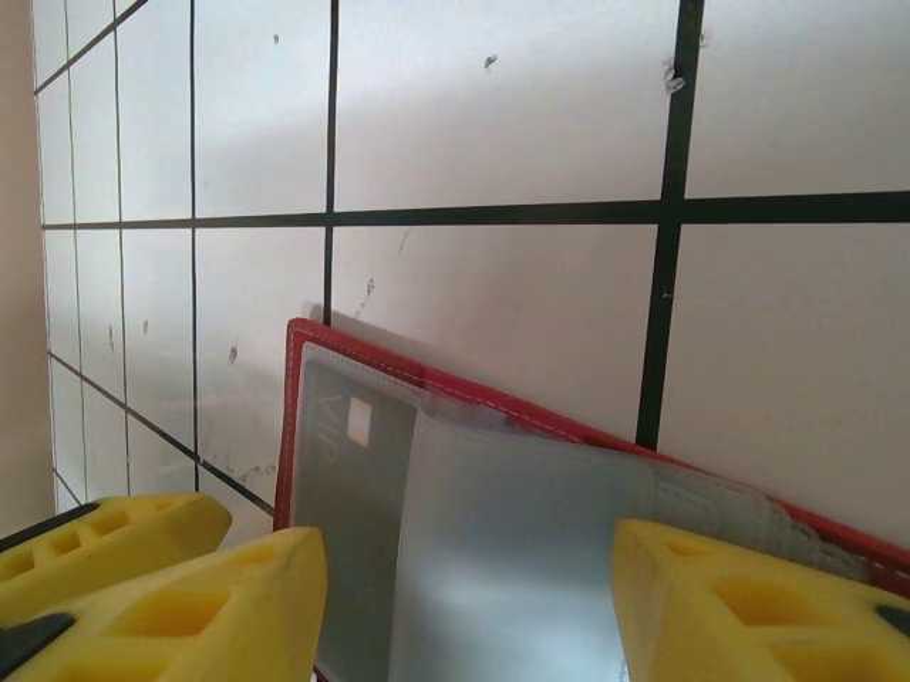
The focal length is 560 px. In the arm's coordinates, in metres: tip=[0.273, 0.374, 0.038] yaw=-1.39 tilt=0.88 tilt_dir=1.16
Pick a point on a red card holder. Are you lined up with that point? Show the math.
Red card holder: pixel (886, 560)
Spot straight below the gripper: (518, 533)
Gap right in the image ≈ 0.053 m
Gap up in the image ≈ 0.006 m (measured in the arm's xy plane; from this camera angle, the point appears below the landing spot)
Image right, in the arm's axes = (cos(yaw), sin(yaw)) = (cos(-1.39), sin(-1.39)) = (0.180, -0.984)
Image up, in the arm's axes = (-sin(yaw), cos(yaw)) = (0.984, 0.180)
Move = gap right × image right + gap up × image up = 0.053 × (0.180, -0.984) + 0.006 × (0.984, 0.180) = (0.015, -0.051) m
Target = tip + move = (0.273, 0.374) + (0.015, -0.051) = (0.288, 0.323) m
Length of the move = √(0.015² + (-0.051)²) = 0.053 m
Lined up (within 0.02 m)? 0.053 ≥ 0.02, so no
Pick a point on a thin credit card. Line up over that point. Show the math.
Thin credit card: pixel (356, 429)
Spot straight below the gripper: (518, 533)
Gap right in the image ≈ -0.055 m
Gap up in the image ≈ 0.013 m
Image right, in the arm's axes = (cos(yaw), sin(yaw)) = (cos(-1.39), sin(-1.39)) = (0.180, -0.984)
Image up, in the arm's axes = (-sin(yaw), cos(yaw)) = (0.984, 0.180)
Move = gap right × image right + gap up × image up = -0.055 × (0.180, -0.984) + 0.013 × (0.984, 0.180) = (0.003, 0.056) m
Target = tip + move = (0.273, 0.374) + (0.003, 0.056) = (0.276, 0.430) m
Length of the move = √(0.003² + 0.056²) = 0.056 m
Lined up already (within 0.02 m)? 0.056 ≥ 0.02, so no
